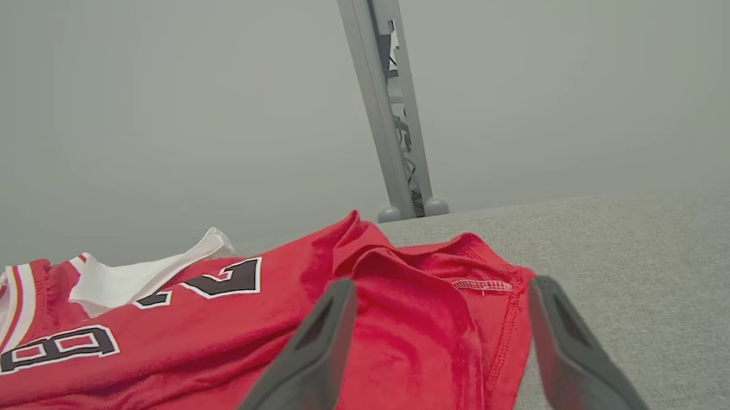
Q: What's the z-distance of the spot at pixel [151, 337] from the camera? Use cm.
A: Its depth is about 27 centimeters.
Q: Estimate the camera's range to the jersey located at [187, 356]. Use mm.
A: Depth: 245 millimeters.
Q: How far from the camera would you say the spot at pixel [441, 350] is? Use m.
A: Close to 0.22 meters.
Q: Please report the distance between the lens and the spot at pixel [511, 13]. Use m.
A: Estimated at 0.55 meters.
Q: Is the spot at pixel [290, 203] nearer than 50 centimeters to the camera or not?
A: No
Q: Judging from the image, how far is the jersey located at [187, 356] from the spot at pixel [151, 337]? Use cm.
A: Looks like 4 centimeters.
